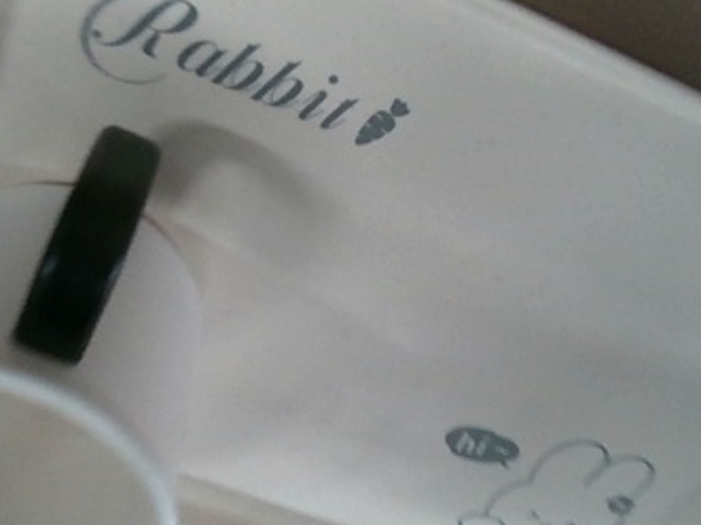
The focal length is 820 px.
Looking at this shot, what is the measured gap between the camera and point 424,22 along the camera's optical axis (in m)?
0.209

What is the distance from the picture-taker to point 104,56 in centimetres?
21.0

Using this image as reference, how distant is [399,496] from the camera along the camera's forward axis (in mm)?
311

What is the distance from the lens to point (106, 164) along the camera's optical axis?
0.186 m

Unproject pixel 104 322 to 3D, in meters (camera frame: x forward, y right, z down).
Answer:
(0.189, -0.058, 0.014)

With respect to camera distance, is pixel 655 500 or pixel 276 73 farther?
pixel 655 500

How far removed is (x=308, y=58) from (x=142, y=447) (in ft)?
0.349

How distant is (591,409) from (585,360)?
0.074 feet

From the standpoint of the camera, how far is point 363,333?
0.266 metres

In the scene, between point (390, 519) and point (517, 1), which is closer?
point (517, 1)

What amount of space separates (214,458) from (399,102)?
150 mm

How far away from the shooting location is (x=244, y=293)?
0.255 meters

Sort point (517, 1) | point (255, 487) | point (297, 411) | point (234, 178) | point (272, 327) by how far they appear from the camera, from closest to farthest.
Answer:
1. point (517, 1)
2. point (234, 178)
3. point (272, 327)
4. point (297, 411)
5. point (255, 487)

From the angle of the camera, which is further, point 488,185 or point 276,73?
point 488,185

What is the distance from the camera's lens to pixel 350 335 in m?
0.266

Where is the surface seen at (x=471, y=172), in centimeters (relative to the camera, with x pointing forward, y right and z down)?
(23.4, 3.3, -2.5)

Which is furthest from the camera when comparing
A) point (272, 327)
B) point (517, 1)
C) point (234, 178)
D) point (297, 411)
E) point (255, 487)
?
point (255, 487)

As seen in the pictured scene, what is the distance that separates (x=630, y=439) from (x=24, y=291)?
212 mm

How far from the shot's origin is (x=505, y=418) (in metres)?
0.289

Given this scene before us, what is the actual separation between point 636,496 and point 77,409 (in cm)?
22.5

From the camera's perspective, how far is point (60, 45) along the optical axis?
0.208m

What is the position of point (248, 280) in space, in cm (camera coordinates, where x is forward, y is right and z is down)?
(25.2, -3.2, 0.6)

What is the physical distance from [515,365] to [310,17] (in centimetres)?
13.3
